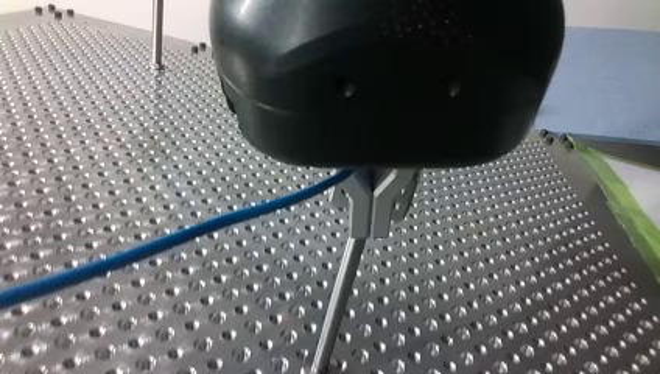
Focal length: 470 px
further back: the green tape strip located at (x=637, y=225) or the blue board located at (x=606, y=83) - The blue board
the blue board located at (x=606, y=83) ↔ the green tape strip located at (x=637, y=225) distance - 0.440 meters
